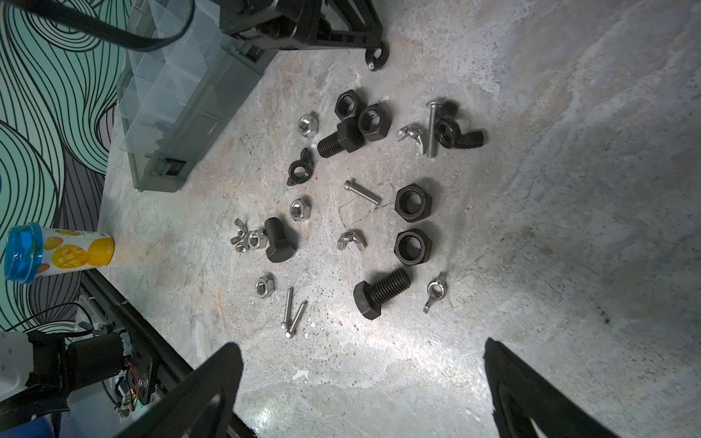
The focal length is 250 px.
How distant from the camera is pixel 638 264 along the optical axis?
0.413ft

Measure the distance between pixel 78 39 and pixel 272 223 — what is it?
2.187 feet

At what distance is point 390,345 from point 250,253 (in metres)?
0.181

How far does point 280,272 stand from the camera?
10.03 inches

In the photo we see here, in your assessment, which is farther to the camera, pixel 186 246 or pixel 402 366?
pixel 186 246

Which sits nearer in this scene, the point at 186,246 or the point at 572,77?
the point at 572,77

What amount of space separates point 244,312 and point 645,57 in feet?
1.198

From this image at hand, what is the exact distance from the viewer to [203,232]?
334mm

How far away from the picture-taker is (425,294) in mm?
179

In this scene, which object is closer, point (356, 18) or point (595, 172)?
point (595, 172)

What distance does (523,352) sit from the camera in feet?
0.484

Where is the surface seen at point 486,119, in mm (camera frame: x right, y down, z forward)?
(88, -61, 165)

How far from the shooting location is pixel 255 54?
0.265m

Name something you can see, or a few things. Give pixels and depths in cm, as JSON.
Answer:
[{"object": "screws", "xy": [382, 294], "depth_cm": 17.9}]

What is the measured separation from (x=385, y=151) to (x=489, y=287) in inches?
4.71

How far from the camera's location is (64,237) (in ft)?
1.424

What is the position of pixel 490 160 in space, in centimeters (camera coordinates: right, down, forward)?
(8.9, -3.5, 16.2)

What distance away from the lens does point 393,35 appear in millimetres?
204
